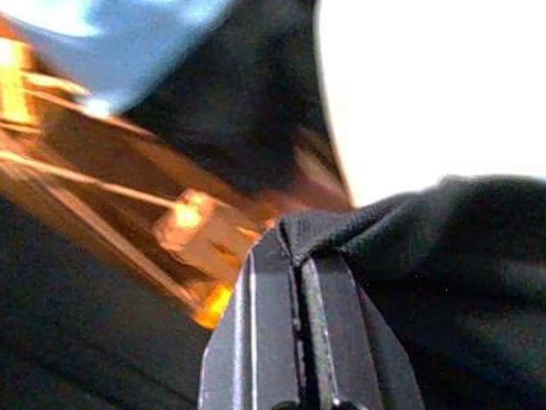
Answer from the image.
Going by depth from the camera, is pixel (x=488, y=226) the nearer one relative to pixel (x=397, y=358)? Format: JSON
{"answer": false}
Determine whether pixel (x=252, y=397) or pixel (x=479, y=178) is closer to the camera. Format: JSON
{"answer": "pixel (x=252, y=397)"}
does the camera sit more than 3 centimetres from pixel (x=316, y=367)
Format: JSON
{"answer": true}
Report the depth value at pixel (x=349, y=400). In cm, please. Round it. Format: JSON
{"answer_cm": 6}
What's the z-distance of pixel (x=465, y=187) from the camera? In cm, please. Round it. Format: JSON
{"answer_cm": 10}
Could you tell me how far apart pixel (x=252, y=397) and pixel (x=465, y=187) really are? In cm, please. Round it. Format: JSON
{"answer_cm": 6}
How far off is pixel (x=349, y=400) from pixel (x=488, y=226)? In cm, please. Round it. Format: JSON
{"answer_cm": 6}
